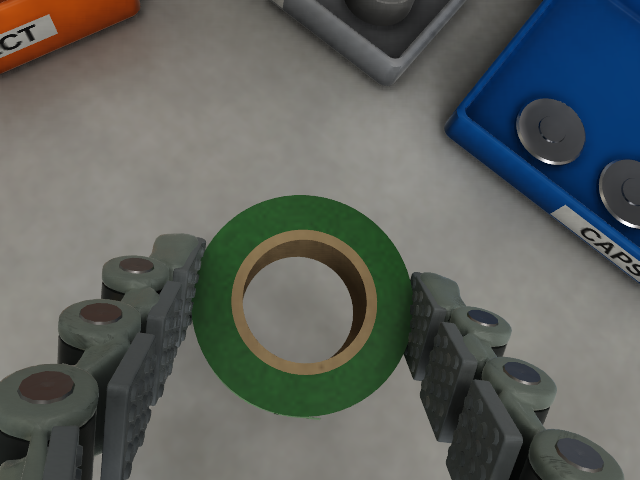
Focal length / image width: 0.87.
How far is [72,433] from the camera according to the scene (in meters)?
0.079

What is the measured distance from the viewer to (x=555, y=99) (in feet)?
1.020

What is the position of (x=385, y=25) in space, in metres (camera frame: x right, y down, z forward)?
(0.036, -0.119, 0.310)

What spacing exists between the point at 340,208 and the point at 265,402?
5.9 centimetres

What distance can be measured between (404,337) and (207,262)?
0.059 meters

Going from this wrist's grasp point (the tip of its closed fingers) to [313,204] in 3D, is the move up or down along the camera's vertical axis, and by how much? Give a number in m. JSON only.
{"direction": "up", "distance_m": 0.031}

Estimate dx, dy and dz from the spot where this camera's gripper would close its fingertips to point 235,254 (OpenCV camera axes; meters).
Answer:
(-0.020, -0.017, 0.008)

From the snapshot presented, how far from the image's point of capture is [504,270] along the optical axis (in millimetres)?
285

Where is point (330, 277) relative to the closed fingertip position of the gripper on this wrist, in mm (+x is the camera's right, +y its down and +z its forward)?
(9, -3, 122)

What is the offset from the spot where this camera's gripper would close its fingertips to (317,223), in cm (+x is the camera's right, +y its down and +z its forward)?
(0.3, -2.5, 1.4)

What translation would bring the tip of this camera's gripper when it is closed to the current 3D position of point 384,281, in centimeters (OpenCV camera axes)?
(2.2, -0.9, 1.2)

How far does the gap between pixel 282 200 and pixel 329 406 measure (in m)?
0.059

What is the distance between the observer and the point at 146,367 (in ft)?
0.331

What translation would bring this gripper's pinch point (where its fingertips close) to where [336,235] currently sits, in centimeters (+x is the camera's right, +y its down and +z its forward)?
(0.9, -2.2, 1.4)

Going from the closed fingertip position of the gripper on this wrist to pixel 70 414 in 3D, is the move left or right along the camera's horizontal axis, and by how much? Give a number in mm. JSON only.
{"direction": "left", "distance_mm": 33}

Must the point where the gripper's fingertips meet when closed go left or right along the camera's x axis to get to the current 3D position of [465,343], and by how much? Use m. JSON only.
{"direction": "right", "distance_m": 0.037}

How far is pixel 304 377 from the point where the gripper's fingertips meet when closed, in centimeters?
1.6

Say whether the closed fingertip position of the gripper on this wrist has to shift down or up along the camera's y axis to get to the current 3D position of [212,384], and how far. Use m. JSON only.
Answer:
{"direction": "down", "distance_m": 0.043}

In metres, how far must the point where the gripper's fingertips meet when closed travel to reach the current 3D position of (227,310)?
0.022

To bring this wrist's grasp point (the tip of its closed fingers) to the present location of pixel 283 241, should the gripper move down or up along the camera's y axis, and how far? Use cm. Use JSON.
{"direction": "up", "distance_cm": 2.0}
